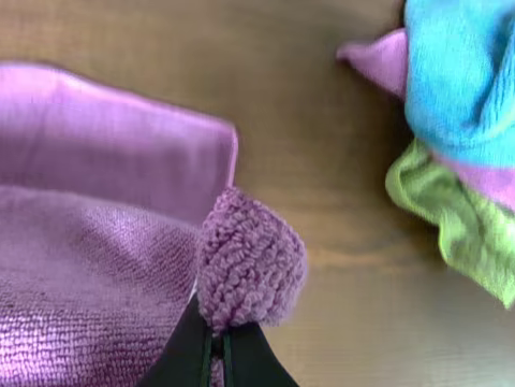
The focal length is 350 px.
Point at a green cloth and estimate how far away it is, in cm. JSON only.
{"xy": [489, 238], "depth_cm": 27.6}
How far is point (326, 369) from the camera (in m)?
0.268
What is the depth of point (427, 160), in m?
0.274
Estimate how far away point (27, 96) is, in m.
0.246
